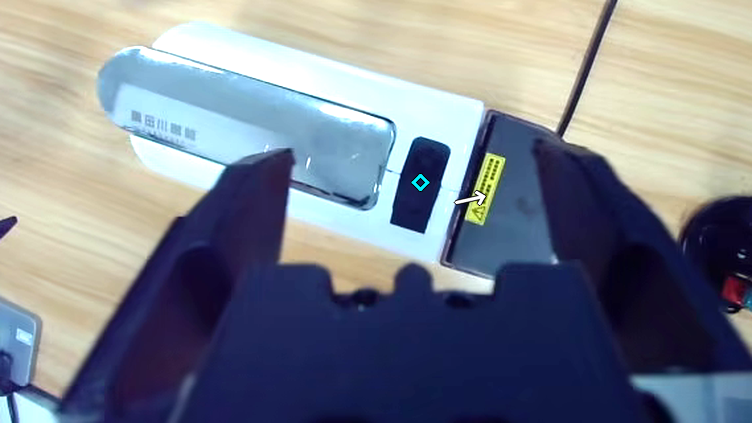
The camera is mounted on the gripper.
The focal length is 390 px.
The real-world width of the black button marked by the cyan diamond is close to 2.1 centimeters.
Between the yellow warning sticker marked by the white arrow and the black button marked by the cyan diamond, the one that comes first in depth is the black button.
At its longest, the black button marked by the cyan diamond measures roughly 4.8 centimeters.
